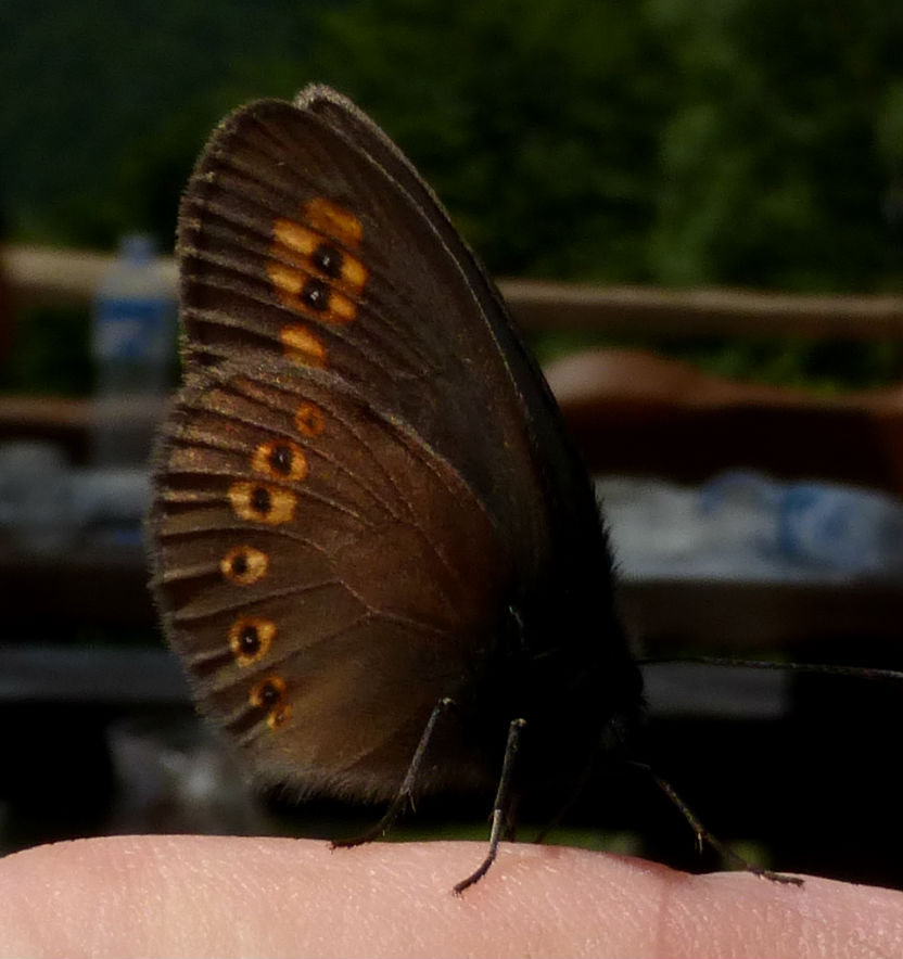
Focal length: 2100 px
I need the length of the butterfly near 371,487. 1.1 inches
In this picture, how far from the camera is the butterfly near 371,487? 2.8 inches
